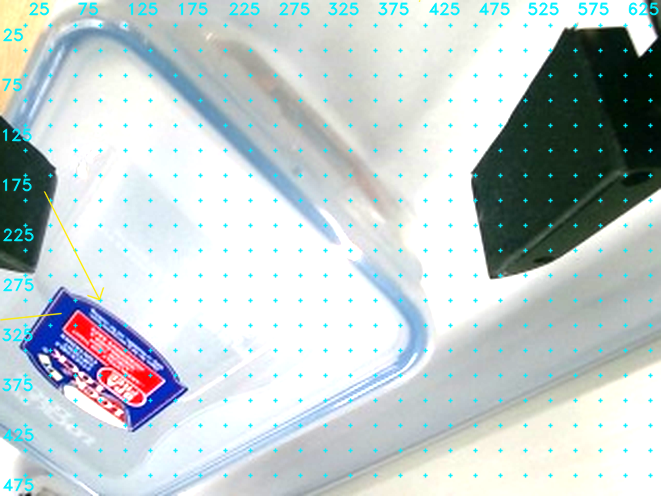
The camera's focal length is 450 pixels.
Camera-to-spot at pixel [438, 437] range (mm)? 227
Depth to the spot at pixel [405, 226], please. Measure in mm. 181
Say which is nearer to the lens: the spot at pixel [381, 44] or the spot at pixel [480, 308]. spot at pixel [381, 44]
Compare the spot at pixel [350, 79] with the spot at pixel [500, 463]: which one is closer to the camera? spot at pixel [350, 79]
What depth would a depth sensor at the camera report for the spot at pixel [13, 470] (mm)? 359
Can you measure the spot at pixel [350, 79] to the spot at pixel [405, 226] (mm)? 60
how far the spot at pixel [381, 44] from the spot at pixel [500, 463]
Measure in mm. 191
